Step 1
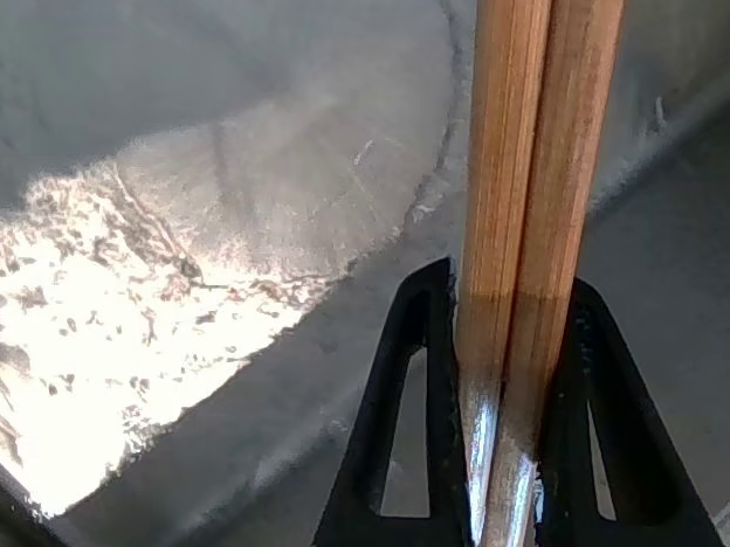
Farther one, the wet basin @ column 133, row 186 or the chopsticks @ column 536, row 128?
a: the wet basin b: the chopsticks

a

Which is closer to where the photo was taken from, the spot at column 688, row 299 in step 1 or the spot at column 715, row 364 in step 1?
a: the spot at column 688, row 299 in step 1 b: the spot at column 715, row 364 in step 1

b

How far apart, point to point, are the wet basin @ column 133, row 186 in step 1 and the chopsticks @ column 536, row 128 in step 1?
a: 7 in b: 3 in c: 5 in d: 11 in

d

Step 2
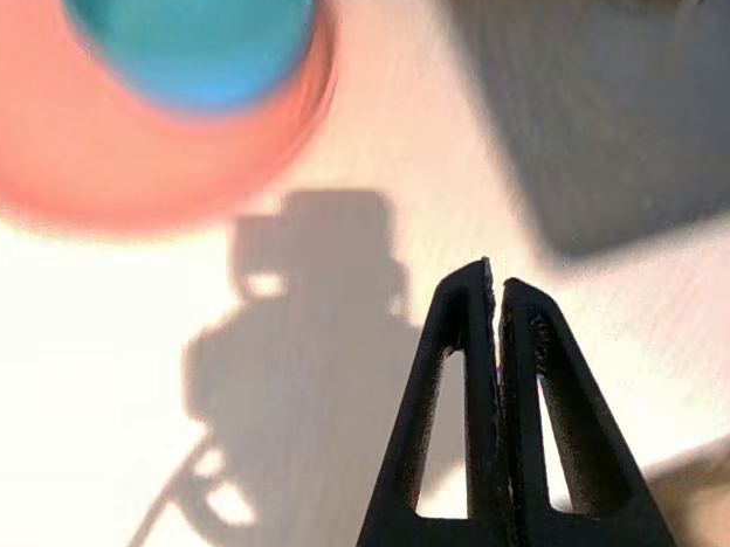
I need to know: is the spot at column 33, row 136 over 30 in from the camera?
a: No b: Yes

a

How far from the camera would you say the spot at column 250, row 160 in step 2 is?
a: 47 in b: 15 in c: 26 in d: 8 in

b

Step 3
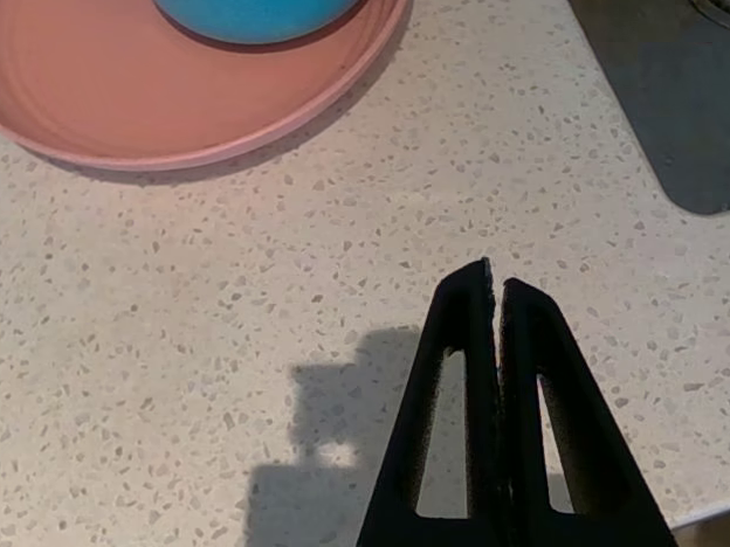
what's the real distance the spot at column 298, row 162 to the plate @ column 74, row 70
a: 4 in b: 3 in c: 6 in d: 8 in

a

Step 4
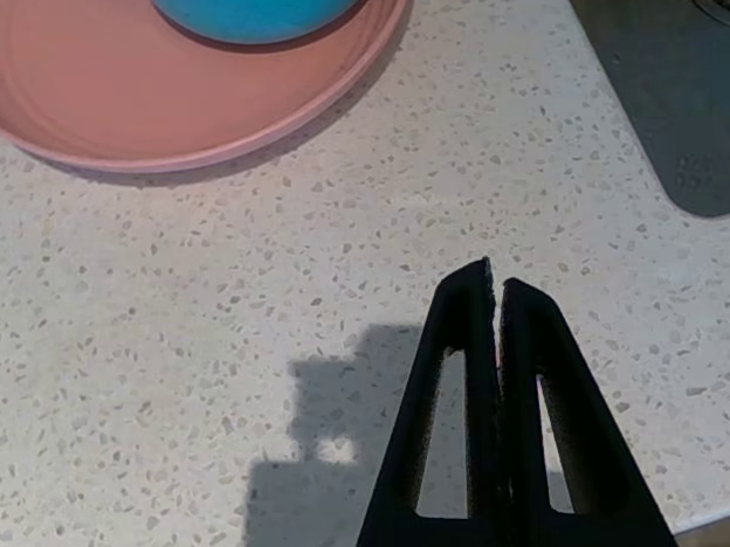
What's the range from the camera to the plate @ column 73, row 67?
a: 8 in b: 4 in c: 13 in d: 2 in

c

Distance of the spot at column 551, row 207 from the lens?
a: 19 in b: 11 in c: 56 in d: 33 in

b

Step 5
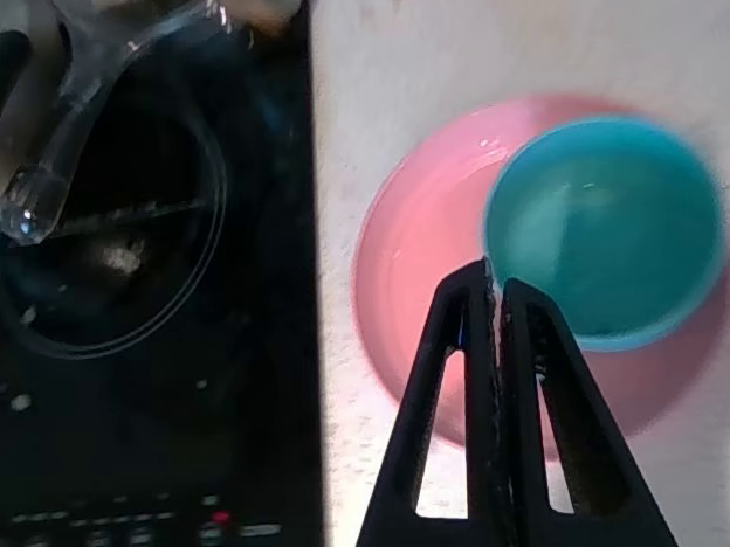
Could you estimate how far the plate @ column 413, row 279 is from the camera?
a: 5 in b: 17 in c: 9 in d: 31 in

b

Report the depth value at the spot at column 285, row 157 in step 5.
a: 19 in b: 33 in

a

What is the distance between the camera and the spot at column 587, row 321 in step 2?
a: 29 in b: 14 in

b

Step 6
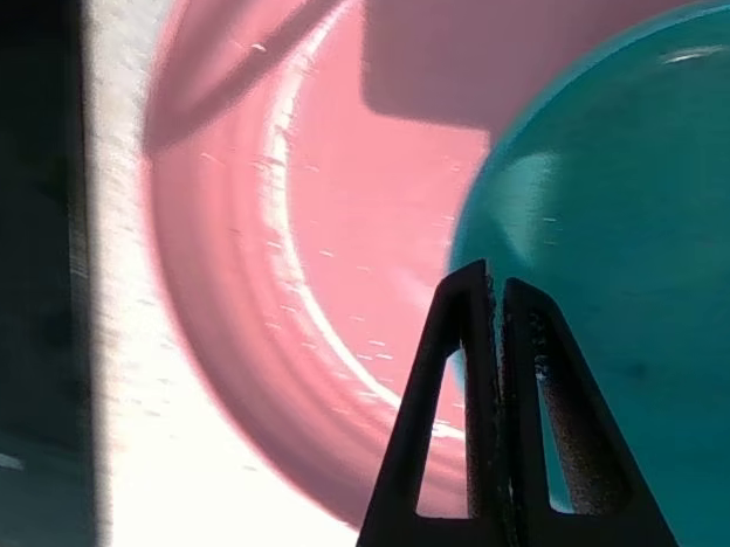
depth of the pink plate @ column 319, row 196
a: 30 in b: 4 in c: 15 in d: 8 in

d

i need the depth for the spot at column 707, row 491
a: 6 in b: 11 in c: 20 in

a

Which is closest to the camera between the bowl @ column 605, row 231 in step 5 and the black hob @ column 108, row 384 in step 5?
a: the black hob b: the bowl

b

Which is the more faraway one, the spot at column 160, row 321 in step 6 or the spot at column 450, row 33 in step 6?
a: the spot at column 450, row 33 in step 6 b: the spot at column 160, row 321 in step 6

b

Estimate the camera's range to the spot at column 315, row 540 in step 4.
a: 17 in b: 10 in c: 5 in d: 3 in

b

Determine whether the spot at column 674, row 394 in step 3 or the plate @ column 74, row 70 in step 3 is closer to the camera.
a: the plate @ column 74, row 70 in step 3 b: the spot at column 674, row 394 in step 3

b

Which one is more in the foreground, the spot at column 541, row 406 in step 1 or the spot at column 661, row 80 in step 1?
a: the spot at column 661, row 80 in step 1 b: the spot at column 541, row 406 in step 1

b

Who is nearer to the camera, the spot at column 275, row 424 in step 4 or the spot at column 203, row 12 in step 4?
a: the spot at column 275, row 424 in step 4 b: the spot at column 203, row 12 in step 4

a

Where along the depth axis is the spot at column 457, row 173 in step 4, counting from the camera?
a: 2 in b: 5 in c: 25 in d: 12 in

d

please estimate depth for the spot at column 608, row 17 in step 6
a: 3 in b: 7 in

b

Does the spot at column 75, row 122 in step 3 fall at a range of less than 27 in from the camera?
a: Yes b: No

a

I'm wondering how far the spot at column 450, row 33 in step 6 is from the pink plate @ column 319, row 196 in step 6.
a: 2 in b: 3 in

a

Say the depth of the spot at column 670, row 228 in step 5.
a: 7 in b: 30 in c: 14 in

c

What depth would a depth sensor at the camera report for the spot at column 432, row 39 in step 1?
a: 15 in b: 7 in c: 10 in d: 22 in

a

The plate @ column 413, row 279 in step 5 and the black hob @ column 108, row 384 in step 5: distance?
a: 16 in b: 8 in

b

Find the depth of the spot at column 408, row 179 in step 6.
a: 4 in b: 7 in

b

